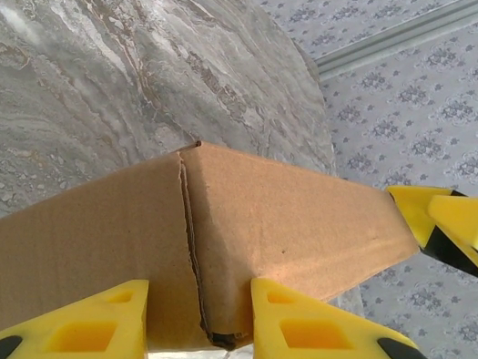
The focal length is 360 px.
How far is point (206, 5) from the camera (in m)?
0.459
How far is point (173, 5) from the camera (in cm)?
39.8
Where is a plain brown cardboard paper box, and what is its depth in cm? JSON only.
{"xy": [197, 220], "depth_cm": 9.1}
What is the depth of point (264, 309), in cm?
7.3
